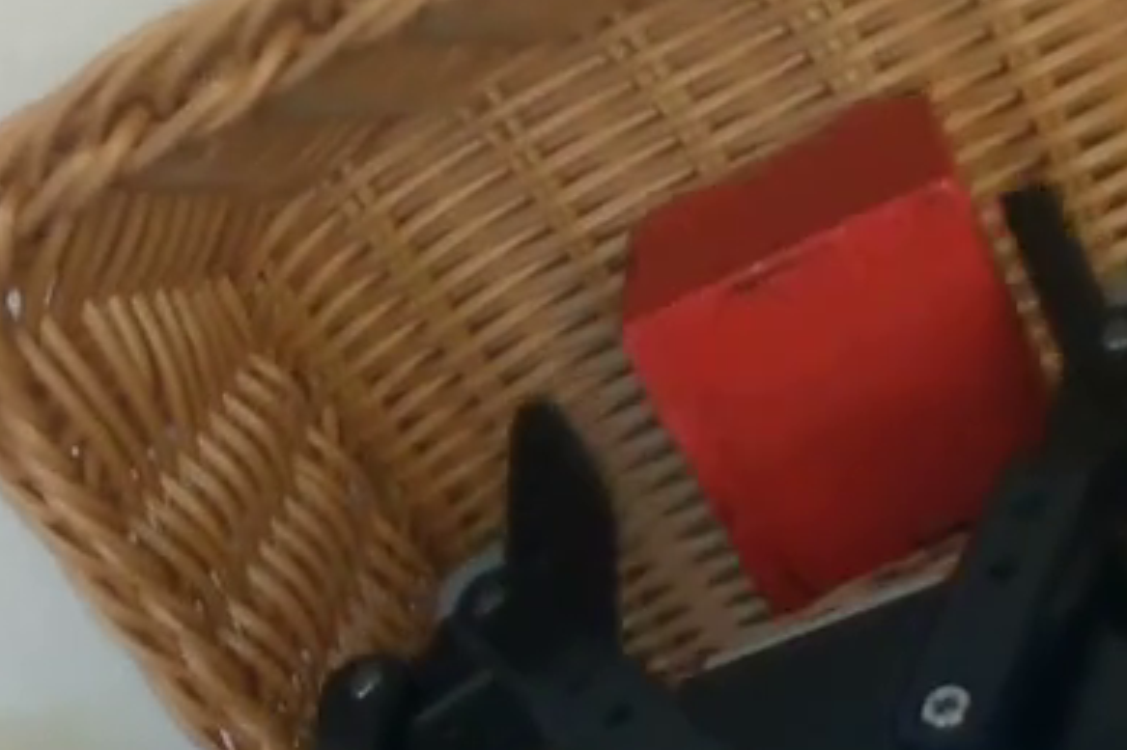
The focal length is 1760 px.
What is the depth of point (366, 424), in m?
0.308
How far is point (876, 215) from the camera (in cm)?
22.9
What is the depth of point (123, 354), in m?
0.269
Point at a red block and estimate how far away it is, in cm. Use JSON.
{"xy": [832, 346], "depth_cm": 23.8}
